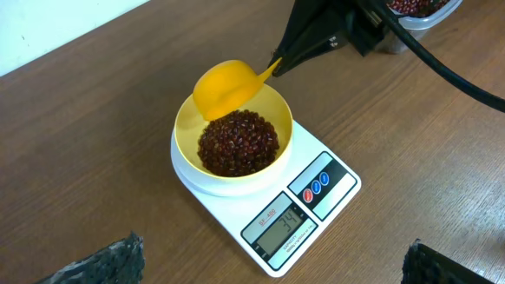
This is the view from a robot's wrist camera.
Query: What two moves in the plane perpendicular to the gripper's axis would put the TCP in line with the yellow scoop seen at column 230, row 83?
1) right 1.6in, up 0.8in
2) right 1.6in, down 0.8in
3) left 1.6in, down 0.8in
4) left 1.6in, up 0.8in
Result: 4
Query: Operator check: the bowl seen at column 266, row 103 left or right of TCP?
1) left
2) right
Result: 1
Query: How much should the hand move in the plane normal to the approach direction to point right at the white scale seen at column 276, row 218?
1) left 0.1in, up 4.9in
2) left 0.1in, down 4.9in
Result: 2
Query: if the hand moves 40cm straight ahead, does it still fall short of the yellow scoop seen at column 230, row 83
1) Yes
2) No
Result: 2
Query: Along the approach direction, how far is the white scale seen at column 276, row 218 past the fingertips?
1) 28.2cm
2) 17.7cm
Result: 2
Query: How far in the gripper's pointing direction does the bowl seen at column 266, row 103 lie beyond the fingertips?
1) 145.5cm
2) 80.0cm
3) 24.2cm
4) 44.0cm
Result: 3
